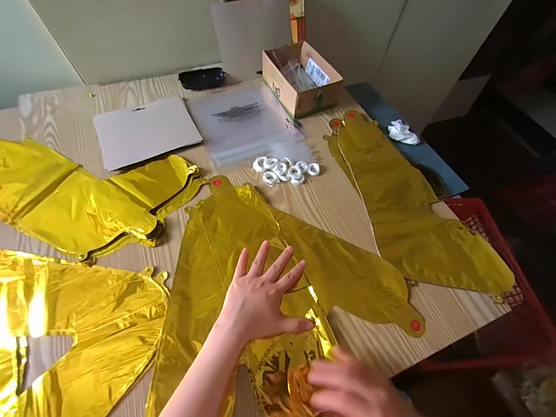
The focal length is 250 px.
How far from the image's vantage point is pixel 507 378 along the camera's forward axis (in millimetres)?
570

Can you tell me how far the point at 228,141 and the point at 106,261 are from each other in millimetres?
326

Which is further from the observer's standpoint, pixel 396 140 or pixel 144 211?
pixel 396 140

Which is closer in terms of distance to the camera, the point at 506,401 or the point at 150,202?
the point at 150,202

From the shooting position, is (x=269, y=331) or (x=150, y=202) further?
(x=150, y=202)

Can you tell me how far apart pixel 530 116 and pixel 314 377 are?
9.152 feet

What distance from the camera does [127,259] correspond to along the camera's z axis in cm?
42.1

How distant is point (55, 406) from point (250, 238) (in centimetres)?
33.0

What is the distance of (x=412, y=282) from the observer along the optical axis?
0.416 meters

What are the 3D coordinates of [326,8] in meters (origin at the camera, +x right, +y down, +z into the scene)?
(0.158, -0.649, 0.821)

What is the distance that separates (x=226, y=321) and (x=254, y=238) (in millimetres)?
150

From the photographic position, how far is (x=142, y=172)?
50.9 centimetres

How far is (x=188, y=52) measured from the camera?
687 mm

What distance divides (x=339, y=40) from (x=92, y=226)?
934 mm

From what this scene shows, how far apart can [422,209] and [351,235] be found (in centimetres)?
14.6

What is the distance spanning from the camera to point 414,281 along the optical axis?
418mm

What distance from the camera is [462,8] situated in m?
1.333

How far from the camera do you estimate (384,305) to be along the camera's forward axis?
0.395 m

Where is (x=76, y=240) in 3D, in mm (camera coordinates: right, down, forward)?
(-341, 54, 427)

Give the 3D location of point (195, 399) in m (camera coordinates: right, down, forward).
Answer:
(-0.092, 0.214, 0.284)

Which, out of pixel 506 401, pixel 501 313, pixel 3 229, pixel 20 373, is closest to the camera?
pixel 20 373

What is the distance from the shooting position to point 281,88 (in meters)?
0.602

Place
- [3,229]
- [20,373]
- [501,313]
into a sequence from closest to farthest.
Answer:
[20,373]
[501,313]
[3,229]
